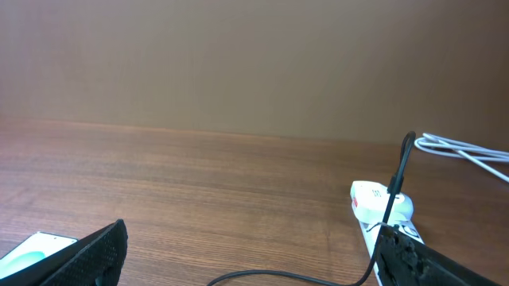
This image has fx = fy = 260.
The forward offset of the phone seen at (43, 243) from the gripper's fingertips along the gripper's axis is 159 mm.
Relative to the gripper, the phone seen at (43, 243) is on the left.
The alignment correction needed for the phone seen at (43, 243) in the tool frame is 256 mm to the left and 171 mm down.
